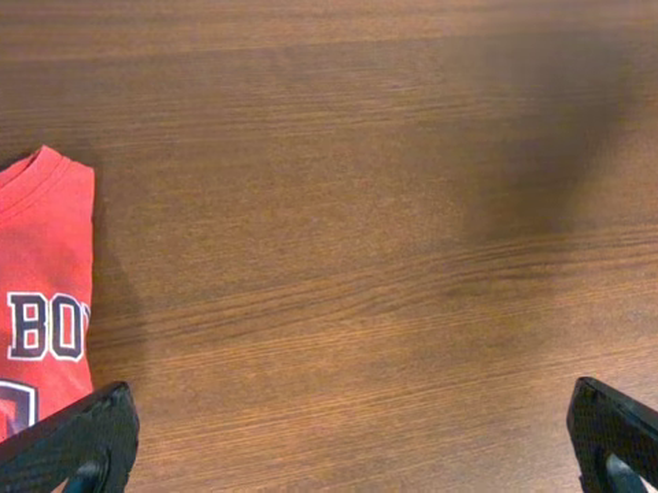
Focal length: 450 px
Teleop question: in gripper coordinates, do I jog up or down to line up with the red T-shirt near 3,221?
down
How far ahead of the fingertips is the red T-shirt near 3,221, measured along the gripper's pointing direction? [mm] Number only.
203
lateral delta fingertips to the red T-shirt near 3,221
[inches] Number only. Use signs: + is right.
-9.4
